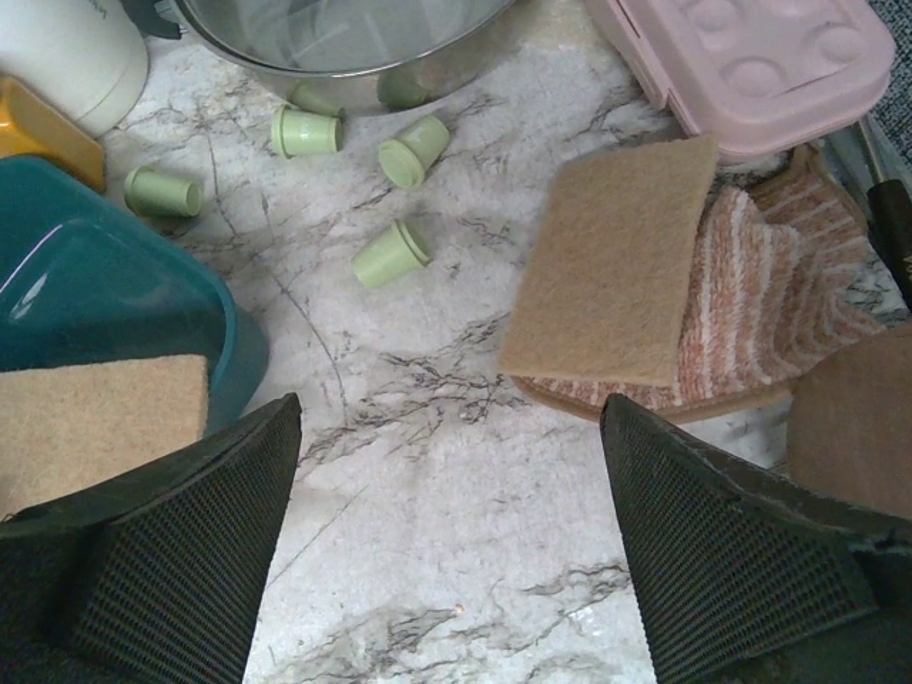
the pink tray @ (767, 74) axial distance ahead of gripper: 22 centimetres
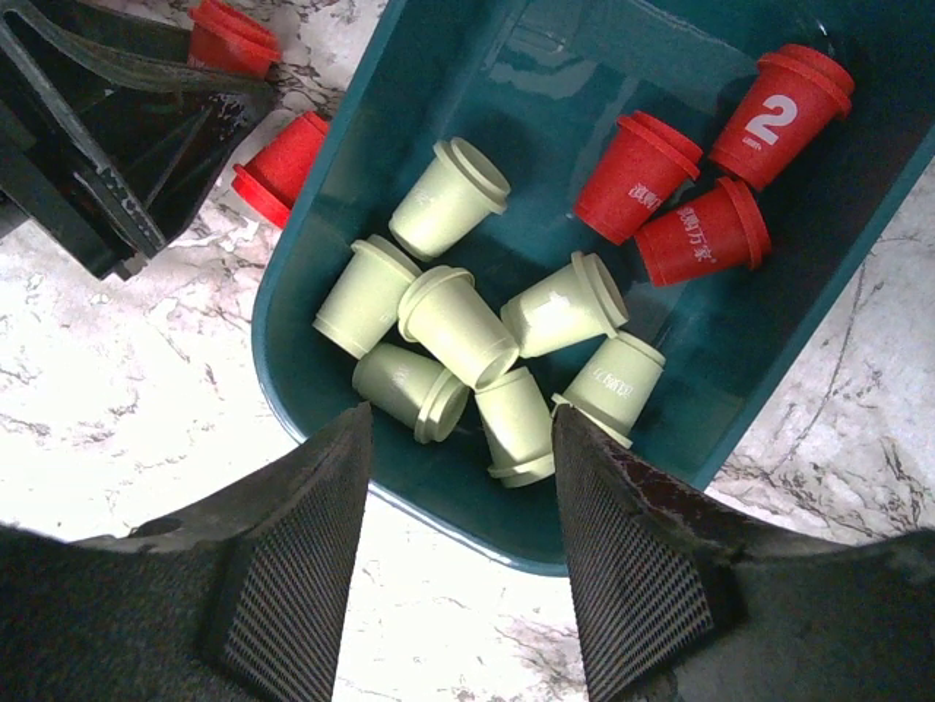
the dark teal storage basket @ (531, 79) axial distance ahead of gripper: 15 centimetres
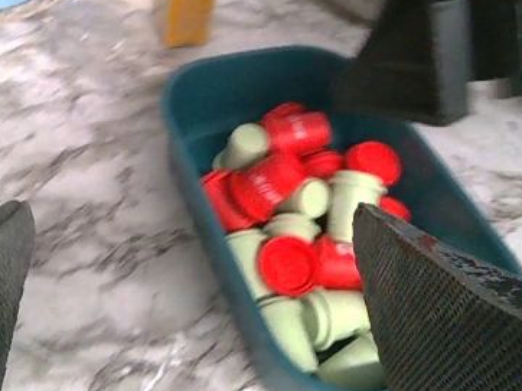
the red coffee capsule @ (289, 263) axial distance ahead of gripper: 8 centimetres
